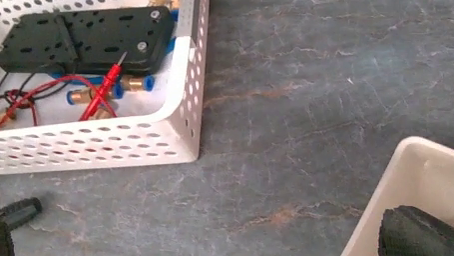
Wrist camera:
Operator: How much lateral travel brings the tool tip in line with the small white tray at pixel (423, 160)? (Unit: centimeters) Format: JSON Use signs: + is right.
Robot: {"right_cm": 11.7}
Operator: How far forward until the jaws are level with the small white tray at pixel (423, 160)? (Unit: centimeters) Format: JSON
Robot: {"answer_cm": 8.7}
